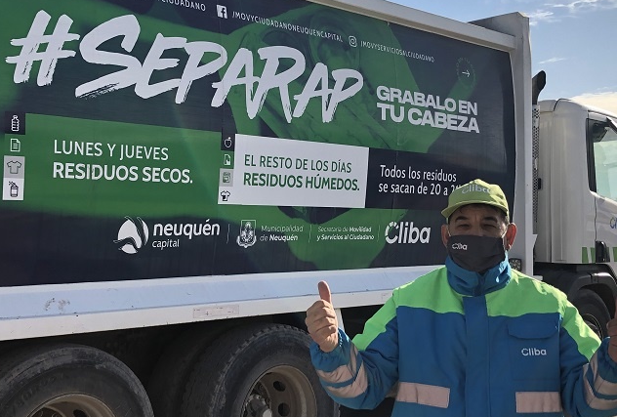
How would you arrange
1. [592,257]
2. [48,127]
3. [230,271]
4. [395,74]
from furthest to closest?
[592,257] > [395,74] > [230,271] > [48,127]

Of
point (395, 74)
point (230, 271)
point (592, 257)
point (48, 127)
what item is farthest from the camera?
point (592, 257)

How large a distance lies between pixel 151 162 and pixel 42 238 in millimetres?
690

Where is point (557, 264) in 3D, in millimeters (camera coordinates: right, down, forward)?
(2428, 541, 7265)

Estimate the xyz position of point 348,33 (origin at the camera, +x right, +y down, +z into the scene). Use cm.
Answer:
(27, -117, 497)

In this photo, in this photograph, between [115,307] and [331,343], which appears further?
[115,307]

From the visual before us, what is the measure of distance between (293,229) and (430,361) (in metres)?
2.33

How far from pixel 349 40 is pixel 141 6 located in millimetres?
1561

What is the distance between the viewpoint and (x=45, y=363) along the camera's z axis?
3430 mm

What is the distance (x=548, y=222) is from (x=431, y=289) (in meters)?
5.13

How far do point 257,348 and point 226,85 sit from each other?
1524 mm

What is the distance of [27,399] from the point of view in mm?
3361

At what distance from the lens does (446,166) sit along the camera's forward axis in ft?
18.5

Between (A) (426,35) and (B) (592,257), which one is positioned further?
(B) (592,257)

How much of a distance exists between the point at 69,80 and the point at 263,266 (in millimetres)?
1569

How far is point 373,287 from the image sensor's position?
506 centimetres

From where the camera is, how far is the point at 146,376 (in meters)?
4.41

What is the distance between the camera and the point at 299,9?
470cm

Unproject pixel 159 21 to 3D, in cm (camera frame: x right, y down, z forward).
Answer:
(-80, -100, 398)

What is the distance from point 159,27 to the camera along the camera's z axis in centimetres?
398

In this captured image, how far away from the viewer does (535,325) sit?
2.38 meters

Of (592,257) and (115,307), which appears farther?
(592,257)

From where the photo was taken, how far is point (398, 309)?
2487 millimetres
